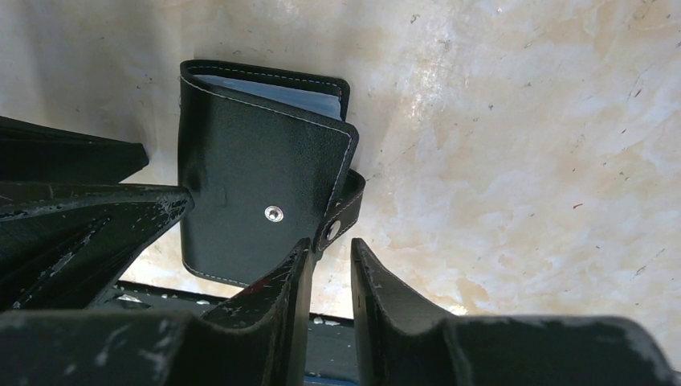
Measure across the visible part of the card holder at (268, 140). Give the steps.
Actual size ~ 8.4 cm
Edge pixels: (178, 172), (356, 172)
Size in the image = 356 - 178 = 178 px
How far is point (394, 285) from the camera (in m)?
0.092
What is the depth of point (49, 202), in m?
0.104
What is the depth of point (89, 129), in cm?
16.5
